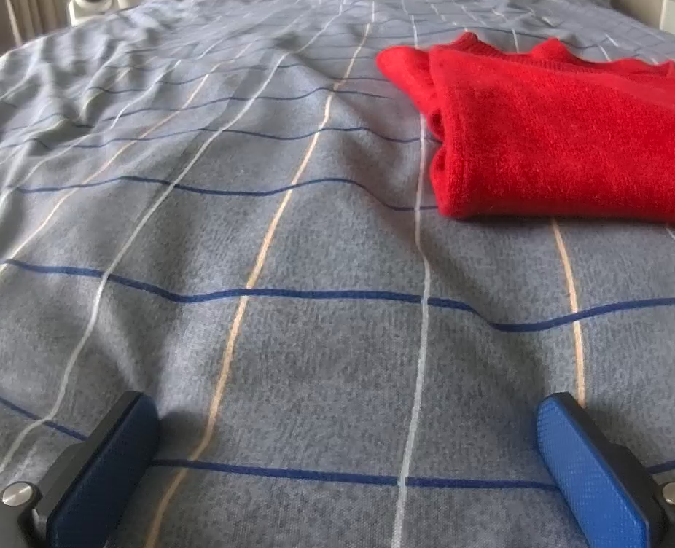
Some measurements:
The nearer to the camera, of pixel (464, 98) and pixel (230, 352), is pixel (230, 352).
Of the two, pixel (654, 506) and pixel (434, 361), the one nearest the camera is pixel (654, 506).
A straight line from pixel (654, 506) to pixel (434, 361) would be 5.9 cm long.
Pixel (274, 24) sits 47.3 cm from the camera.
Pixel (642, 277) sits 11.5 cm from the camera.
